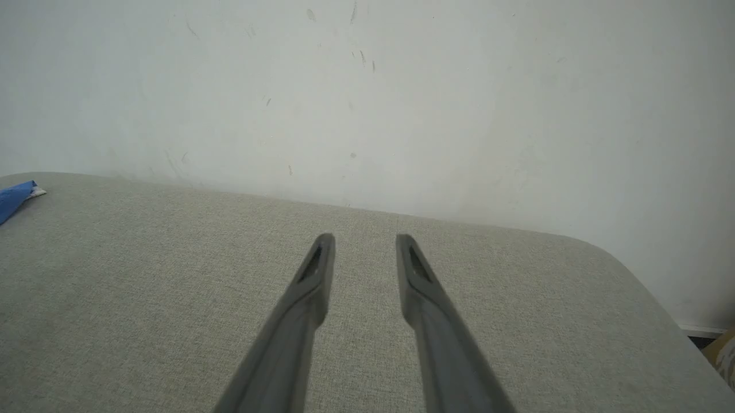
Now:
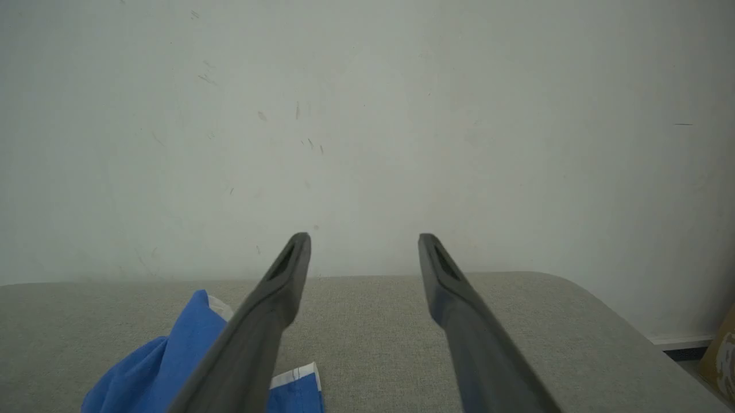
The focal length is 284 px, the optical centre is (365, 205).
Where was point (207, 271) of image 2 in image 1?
[237, 183]
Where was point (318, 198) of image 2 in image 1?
[360, 124]
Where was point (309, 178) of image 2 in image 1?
[353, 100]
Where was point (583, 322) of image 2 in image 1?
[623, 299]
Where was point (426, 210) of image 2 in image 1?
[475, 155]
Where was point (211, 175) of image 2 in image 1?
[247, 82]
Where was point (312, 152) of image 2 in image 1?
[362, 70]
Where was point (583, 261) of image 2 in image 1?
[624, 236]
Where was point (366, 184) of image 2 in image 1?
[415, 116]
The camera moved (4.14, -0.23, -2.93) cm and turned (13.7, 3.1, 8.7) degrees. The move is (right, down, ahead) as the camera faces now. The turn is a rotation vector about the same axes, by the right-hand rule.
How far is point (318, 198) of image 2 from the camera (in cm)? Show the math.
Same point in image 1: (360, 124)
Lens distortion: small
With the camera's turn undone = (360, 124) rotated by (-13.7, -3.1, -8.7) degrees = (338, 196)
Shift in x = 338 − 318 = 20 px
Pixels from centre = 338 − 365 = -27 px
Depth = (focal length × move right − pixels from centre × move ahead) ÷ shift = (284 × 4.14 − (-27) × (-2.93)) ÷ 20 = (1175.76 − 79.11) ÷ 20 = 1096.65 ÷ 20 = 54.8 cm
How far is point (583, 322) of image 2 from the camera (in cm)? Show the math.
Same point in image 1: (623, 299)
Lens distortion: too large to triangulate
Depth by eye ≈ 34.6 cm
